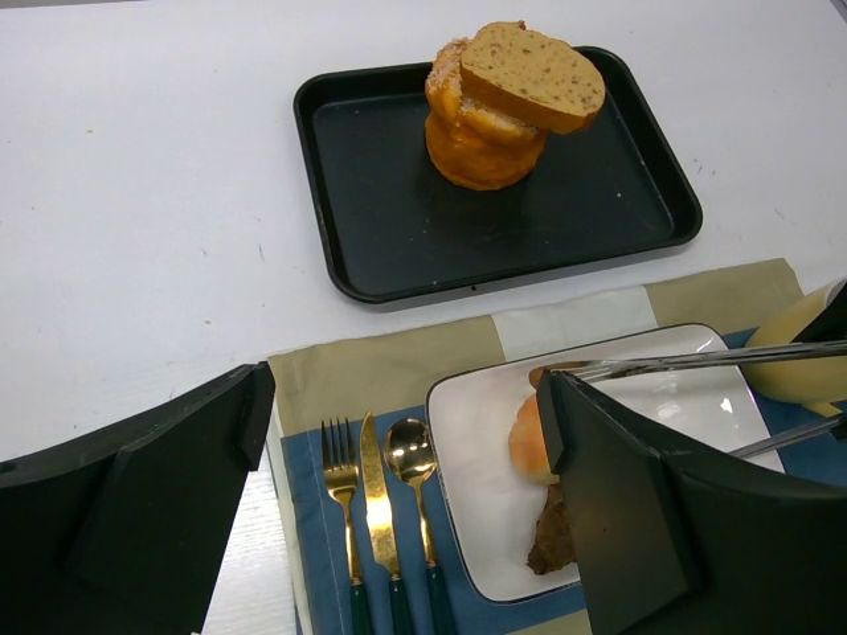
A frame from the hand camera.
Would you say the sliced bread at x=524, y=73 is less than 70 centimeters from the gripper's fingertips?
yep

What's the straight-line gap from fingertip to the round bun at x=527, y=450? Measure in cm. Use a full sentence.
The round bun at x=527, y=450 sits 22.1 centimeters from the gripper's fingertips.

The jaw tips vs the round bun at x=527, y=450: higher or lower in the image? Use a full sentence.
In the image, the jaw tips appear higher than the round bun at x=527, y=450.

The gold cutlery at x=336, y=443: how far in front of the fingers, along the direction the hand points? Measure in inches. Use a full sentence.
Depth-wise, along the approach, the gold cutlery at x=336, y=443 lies in front of the fingers by 3.5 inches.

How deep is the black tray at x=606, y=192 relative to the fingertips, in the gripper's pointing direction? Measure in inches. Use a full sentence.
Counting only the direction the gripper points, the black tray at x=606, y=192 is ahead of the jaw tips by 13.0 inches.

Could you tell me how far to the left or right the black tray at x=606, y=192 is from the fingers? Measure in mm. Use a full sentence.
Taken left-right from the claw, the black tray at x=606, y=192 is located 178 millimeters right.

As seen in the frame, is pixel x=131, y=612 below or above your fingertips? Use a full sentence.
Pixel x=131, y=612 appears below the fingertips in the frame.

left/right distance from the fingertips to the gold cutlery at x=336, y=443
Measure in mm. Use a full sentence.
To be in line with the gold cutlery at x=336, y=443, the fingertips should slide 58 millimeters left.

